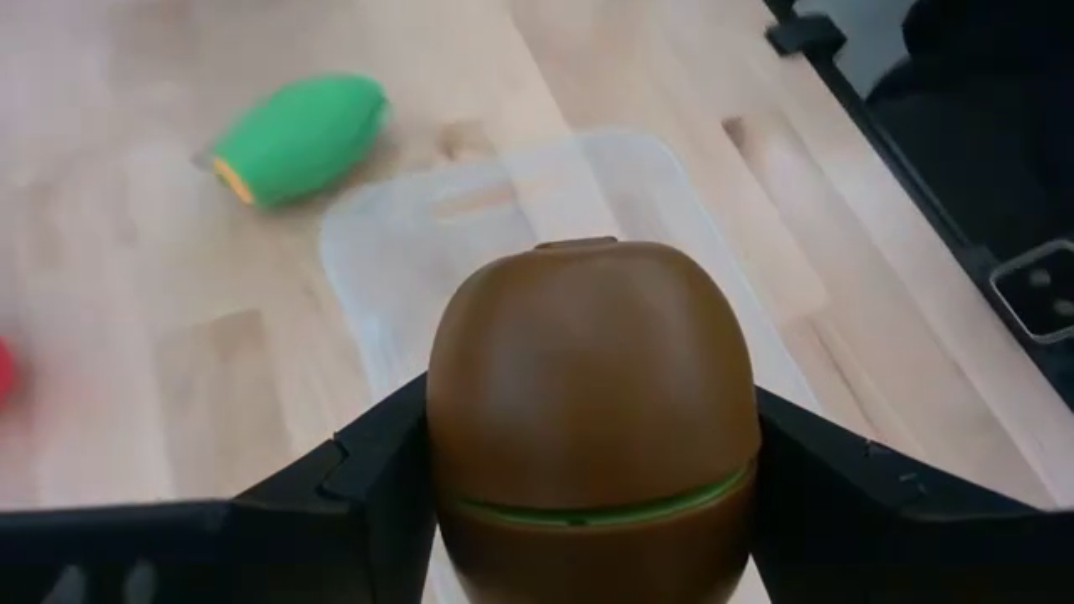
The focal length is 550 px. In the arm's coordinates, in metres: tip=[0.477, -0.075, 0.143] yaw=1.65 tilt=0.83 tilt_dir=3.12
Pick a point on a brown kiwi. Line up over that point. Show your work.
Brown kiwi: pixel (584, 369)
Going straight down, the gripper lands at: (591, 402)
Error right in the image ≈ -0.009 m
Error up in the image ≈ -0.008 m (measured parallel to the ground, though from here the point appears above the landing spot)
Image right, in the arm's axes = (cos(yaw), sin(yaw)) = (cos(1.65), sin(1.65)) = (-0.079, 0.997)
Image up, in the arm's axes = (-sin(yaw), cos(yaw)) = (-0.997, -0.079)
Move = error right × image right + error up × image up = -0.009 × (-0.079, 0.997) + (-0.008) × (-0.997, -0.079) = (0.009, -0.008) m
Goal = tip + move = (0.477, -0.075) + (0.009, -0.008) = (0.486, -0.083) m
Distance to move = √(0.009² + (-0.008)²) = 0.012 m
Lined up before moving (within 0.02 m)? 0.012 < 0.02, so yes
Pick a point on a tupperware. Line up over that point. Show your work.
Tupperware: pixel (554, 200)
Going straight down, the gripper lands at: (591, 402)
Error right in the image ≈ 0.011 m (measured parallel to the ground, though from here the point appears left of the landing spot)
Error up in the image ≈ 0.153 m
Image right, in the arm's axes = (cos(yaw), sin(yaw)) = (cos(1.65), sin(1.65)) = (-0.079, 0.997)
Image up, in the arm's axes = (-sin(yaw), cos(yaw)) = (-0.997, -0.079)
Move = error right × image right + error up × image up = 0.011 × (-0.079, 0.997) + 0.153 × (-0.997, -0.079) = (-0.153, -0.001) m
Goal = tip + move = (0.477, -0.075) + (-0.153, -0.001) = (0.324, -0.076) m
Distance to move = √((-0.153)² + (-0.001)²) = 0.153 m
Lined up before moving (within 0.02 m)? 0.153 ≥ 0.02, so no
